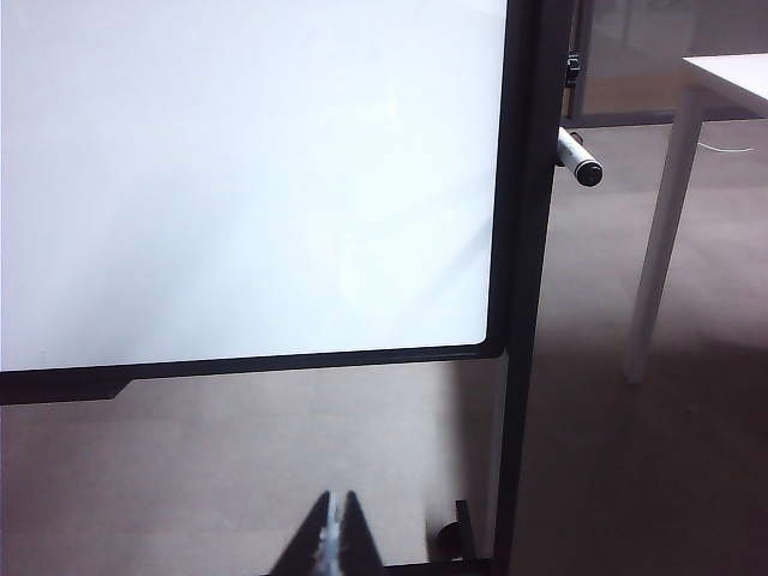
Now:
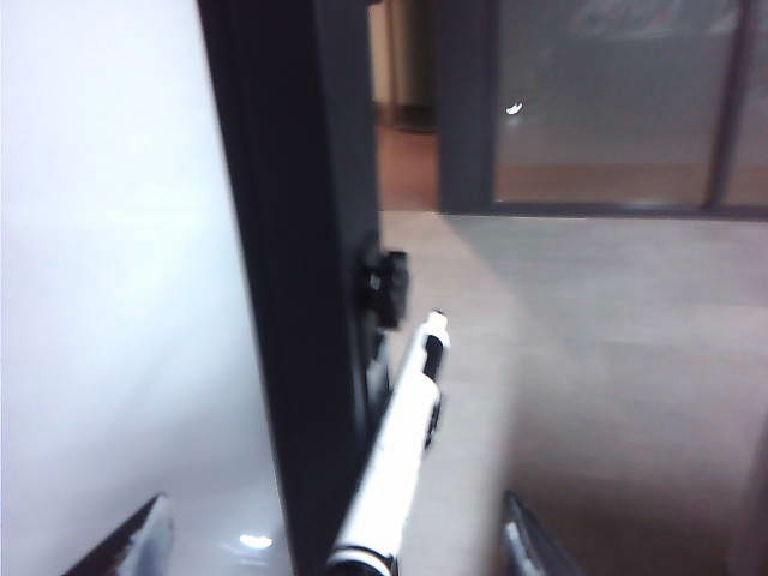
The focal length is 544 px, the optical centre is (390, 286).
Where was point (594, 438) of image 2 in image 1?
hidden
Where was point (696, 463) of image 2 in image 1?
[588, 311]
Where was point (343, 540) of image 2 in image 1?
[579, 160]
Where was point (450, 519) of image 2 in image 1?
[412, 379]
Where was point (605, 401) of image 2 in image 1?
hidden
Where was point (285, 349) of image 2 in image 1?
[528, 99]
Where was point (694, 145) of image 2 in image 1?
hidden
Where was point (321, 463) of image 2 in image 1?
[534, 159]
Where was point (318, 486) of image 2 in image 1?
[530, 172]
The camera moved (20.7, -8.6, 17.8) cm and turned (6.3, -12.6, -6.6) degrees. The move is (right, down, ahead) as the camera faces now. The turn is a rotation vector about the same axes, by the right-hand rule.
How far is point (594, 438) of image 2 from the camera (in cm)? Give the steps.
In image 1: hidden, so can't triangulate
Depth ~ 144.4 cm
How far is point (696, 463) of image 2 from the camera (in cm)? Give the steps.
In image 1: (588, 311)
Lens distortion: small
Corrected for the turn = (588, 311) rotated by (-6.3, 12.6, 6.6) degrees = (733, 411)
Disparity in y = 411 - 463 = -52 px
Pixels from centre = 411 - 286 = 125 px
Depth = (focal length * move down - pixels from centre * move ahead) / disparity = (544 * (-8.6) - 125 * 17.8) / (-52) = (-4678.4 - 2225) / (-52) = -6903.4 / (-52) = 132.8 cm
